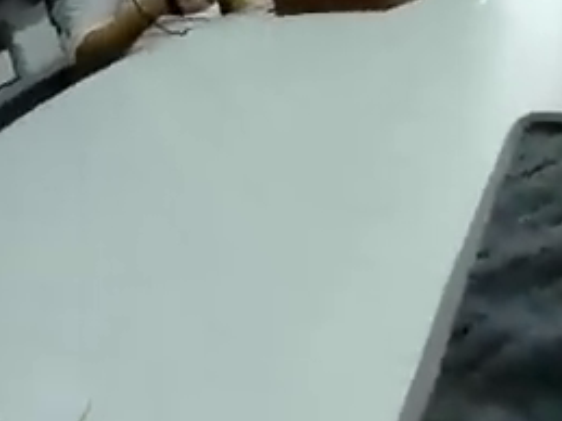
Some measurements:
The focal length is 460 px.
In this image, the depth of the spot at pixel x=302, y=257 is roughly 8.3 in.
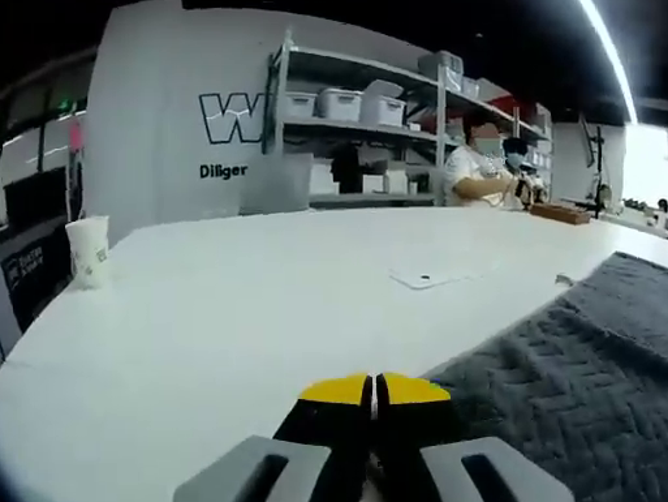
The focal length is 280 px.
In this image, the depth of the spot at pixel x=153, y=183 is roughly 60.3 in.
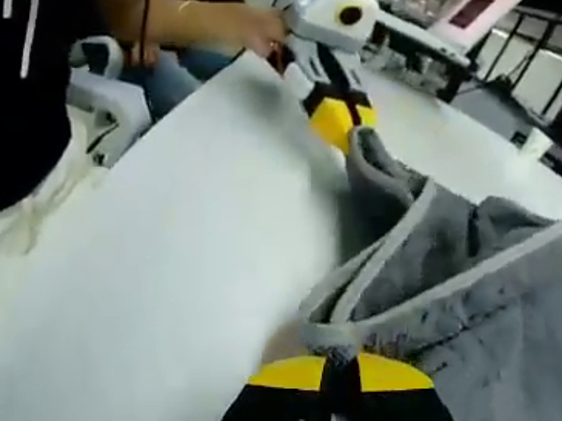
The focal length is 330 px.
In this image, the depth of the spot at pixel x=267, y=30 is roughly 12.5 in.
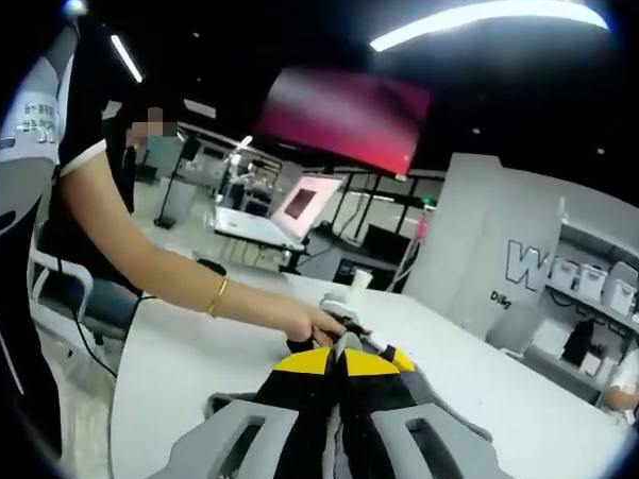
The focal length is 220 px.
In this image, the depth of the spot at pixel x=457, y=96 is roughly 67.5 in.
